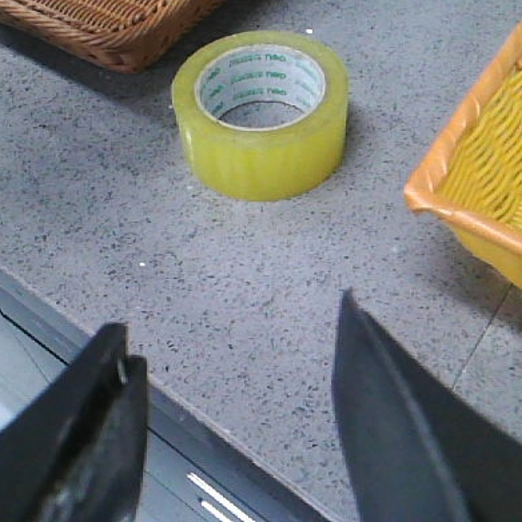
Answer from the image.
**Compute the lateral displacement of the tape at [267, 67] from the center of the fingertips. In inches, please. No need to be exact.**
My estimate is 1 inch right.

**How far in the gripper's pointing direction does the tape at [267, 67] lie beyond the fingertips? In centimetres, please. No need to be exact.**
35 centimetres or so.

